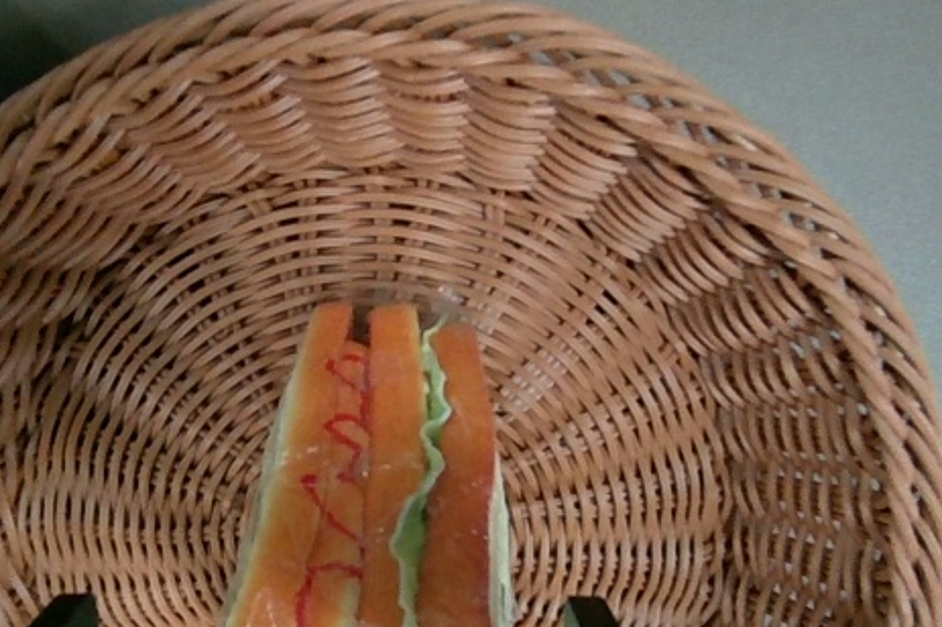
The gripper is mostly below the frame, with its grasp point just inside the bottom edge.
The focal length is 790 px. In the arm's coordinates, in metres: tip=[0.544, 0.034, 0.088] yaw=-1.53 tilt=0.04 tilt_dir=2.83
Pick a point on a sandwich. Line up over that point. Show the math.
Sandwich: at (367, 571)
Going straight down, the gripper lands at: (337, 609)
Error right in the picture ≈ 0.007 m
Error up in the picture ≈ 0.018 m
Picture right, in the arm's axes = (cos(yaw), sin(yaw)) = (cos(-1.53), sin(-1.53)) = (0.041, -0.999)
Picture up, in the arm's axes = (-sin(yaw), cos(yaw)) = (0.999, 0.041)
Move = error right × picture right + error up × picture up = 0.007 × (0.041, -0.999) + 0.018 × (0.999, 0.041) = (0.018, -0.006) m
Target = tip + move = (0.544, 0.034) + (0.018, -0.006) = (0.562, 0.028) m
Length of the move = √(0.018² + (-0.006)²) = 0.019 m
Lined up before the move (within 0.02 m)? 0.019 < 0.02, so yes
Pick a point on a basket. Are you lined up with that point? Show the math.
Basket: at (717, 265)
Going straight down, the gripper lands at: (337, 609)
Error right in the picture ≈ 0.093 m
Error up in the picture ≈ 0.065 m
Picture right, in the arm's axes = (cos(yaw), sin(yaw)) = (cos(-1.53), sin(-1.53)) = (0.041, -0.999)
Picture up, in the arm's axes = (-sin(yaw), cos(yaw)) = (0.999, 0.041)
Move = error right × picture right + error up × picture up = 0.093 × (0.041, -0.999) + 0.065 × (0.999, 0.041) = (0.069, -0.090) m
Target = tip + move = (0.544, 0.034) + (0.069, -0.090) = (0.613, -0.056) m
Length of the move = √(0.069² + (-0.090)²) = 0.113 m
Lined up (within 0.02 m)? 0.113 ≥ 0.02, so no
